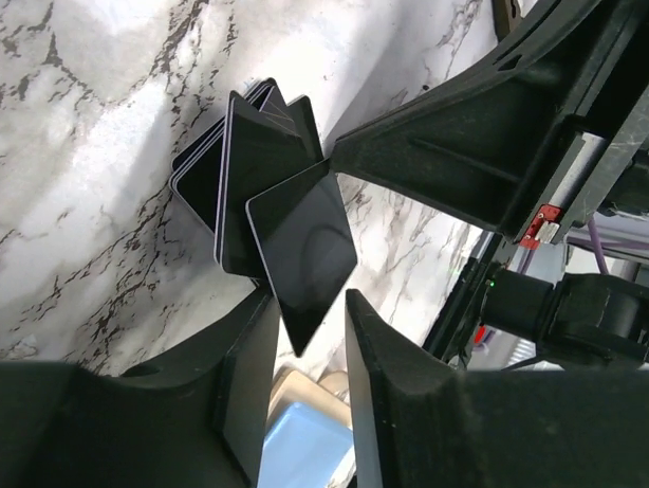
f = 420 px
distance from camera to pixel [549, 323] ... 377 millimetres
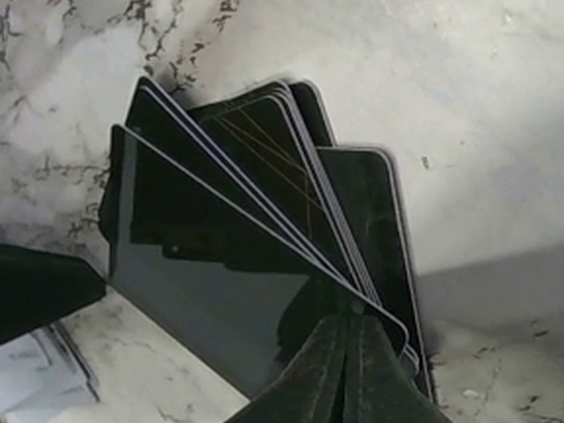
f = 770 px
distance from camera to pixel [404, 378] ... 106 millimetres
